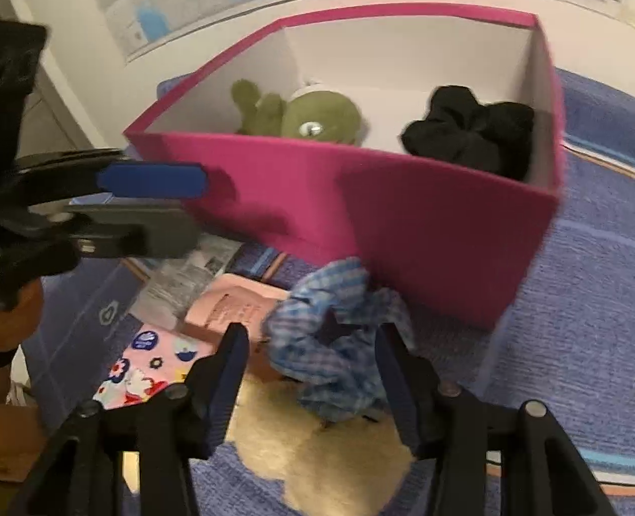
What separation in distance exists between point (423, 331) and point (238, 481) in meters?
0.133

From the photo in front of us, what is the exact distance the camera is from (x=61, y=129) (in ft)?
3.096

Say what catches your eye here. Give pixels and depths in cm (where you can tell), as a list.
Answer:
- pink box (423, 224): 11.1 cm
- checked scrunchie (337, 339)
- cream plush (322, 471): 9.8 cm

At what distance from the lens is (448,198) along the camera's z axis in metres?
0.093

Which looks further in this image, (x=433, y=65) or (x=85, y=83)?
(x=85, y=83)

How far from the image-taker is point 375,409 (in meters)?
0.133

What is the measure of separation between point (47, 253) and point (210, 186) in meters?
0.135

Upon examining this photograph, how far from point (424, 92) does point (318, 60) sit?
135 mm

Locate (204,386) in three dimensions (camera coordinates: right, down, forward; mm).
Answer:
(-32, 36, 78)

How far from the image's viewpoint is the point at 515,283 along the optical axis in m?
0.105

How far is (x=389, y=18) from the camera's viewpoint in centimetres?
23.3

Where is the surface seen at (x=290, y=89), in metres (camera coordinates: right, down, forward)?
(-0.034, -0.215, 0.352)

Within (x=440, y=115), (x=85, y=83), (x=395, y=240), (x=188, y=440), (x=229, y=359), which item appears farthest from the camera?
(x=85, y=83)

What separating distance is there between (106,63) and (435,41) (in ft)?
2.941

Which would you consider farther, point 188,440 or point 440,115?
point 440,115

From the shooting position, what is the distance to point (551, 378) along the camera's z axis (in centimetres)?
11.9

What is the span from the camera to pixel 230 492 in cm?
12.8

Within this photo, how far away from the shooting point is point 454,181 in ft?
0.279
